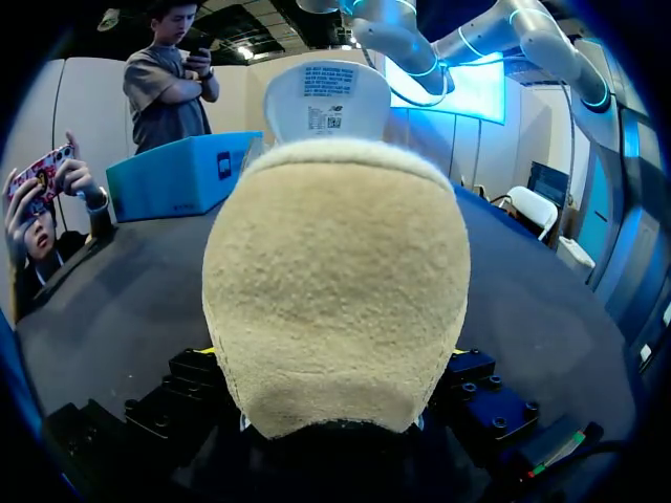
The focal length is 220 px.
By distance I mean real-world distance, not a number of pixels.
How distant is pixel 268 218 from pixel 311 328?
0.025 metres

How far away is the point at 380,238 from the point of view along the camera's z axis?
1.67 inches

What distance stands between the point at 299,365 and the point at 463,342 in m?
0.139

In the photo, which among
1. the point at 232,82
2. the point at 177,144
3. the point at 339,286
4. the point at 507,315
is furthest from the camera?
the point at 232,82

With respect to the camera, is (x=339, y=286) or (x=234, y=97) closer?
(x=339, y=286)

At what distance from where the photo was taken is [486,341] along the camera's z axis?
0.131 meters

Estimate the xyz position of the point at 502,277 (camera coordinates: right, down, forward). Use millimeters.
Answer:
(194, 24, 200)

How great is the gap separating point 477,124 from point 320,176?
2.353 meters

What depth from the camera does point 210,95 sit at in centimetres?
67.0

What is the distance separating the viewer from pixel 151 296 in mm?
160

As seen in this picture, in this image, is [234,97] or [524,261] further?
[234,97]

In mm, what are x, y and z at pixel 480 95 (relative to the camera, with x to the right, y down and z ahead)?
(1112, -1217, 1059)

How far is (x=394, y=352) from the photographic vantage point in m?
0.048

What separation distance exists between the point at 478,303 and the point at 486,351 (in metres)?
0.056

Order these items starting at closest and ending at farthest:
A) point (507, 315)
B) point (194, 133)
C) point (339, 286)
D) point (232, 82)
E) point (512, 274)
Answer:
1. point (339, 286)
2. point (507, 315)
3. point (512, 274)
4. point (194, 133)
5. point (232, 82)

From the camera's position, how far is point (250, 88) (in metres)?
1.927

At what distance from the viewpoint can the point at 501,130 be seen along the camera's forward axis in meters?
1.486

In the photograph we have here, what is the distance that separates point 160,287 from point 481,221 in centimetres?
49.6

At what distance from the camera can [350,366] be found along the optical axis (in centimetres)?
4.6

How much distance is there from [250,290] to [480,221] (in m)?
0.429

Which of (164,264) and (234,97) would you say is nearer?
(164,264)

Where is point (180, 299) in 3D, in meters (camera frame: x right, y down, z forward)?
(-0.137, 0.038, 0.162)

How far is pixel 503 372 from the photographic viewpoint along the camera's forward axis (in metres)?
0.104
